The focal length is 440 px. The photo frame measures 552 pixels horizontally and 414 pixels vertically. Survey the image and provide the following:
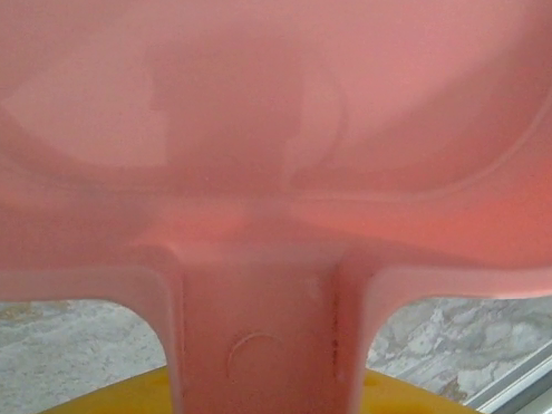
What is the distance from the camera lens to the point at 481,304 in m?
0.23

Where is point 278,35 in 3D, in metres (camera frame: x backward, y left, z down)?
(-0.081, 0.000, -0.032)

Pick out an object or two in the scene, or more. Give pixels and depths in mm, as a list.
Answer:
- translucent pink plastic dustpan (249, 118): 85 mm

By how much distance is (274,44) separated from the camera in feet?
0.27

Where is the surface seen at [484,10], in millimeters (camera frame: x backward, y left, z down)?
(-83, -38, -36)

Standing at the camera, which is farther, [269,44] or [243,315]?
[269,44]

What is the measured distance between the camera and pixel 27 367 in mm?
190

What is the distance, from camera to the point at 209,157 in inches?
3.35

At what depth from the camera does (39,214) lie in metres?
0.07

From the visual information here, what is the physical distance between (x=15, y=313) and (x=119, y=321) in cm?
4.5

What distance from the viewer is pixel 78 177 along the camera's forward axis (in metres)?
0.08

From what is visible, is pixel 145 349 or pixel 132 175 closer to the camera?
pixel 132 175

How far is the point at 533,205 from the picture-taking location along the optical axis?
0.248 ft

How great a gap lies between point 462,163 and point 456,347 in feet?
0.59

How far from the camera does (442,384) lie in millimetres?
237

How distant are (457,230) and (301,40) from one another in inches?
1.72

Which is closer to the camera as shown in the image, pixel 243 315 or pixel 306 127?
pixel 243 315

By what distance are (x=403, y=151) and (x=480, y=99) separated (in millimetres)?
17
